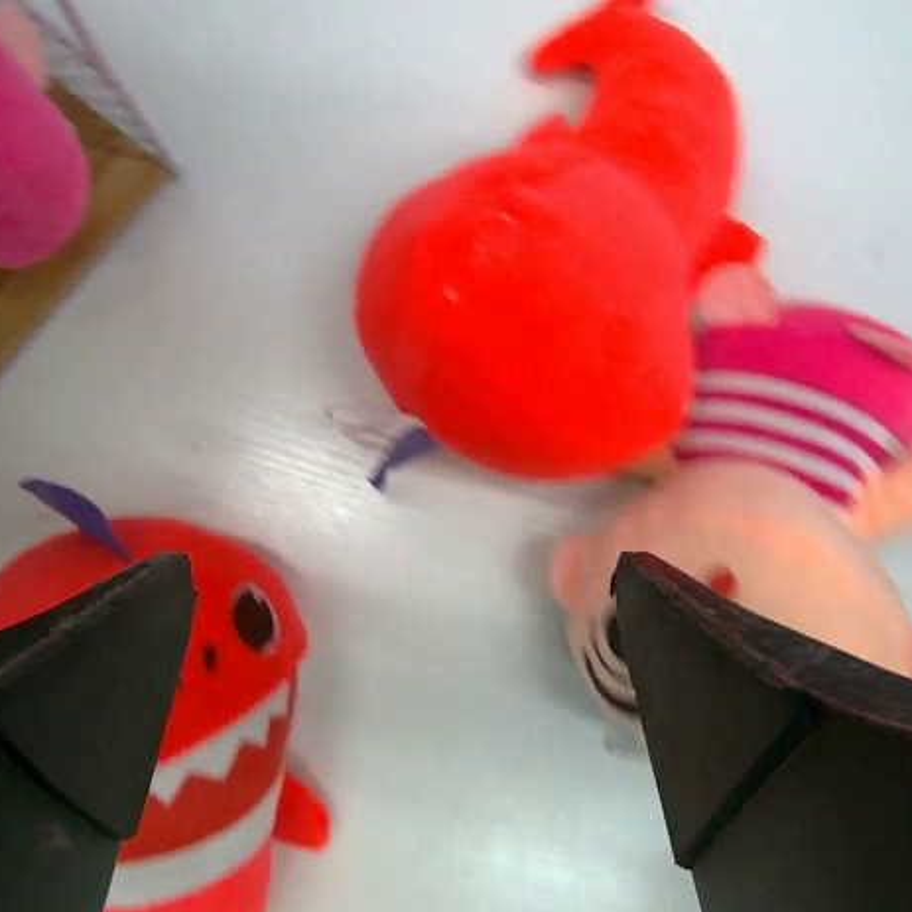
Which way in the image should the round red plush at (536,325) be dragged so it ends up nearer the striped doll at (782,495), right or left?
right
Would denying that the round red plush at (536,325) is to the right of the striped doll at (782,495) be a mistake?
no
